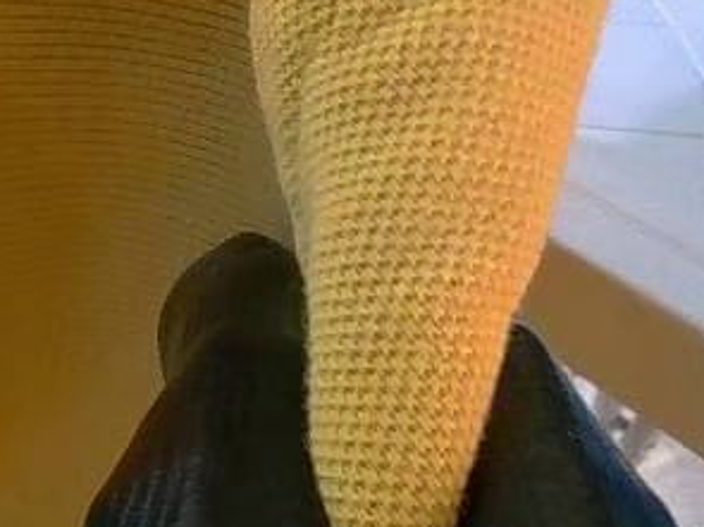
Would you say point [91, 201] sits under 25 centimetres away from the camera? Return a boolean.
True
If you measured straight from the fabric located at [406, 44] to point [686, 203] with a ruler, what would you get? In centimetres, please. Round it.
29 centimetres.
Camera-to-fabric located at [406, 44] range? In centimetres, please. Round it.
6 centimetres.
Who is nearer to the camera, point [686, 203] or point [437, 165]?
Point [437, 165].
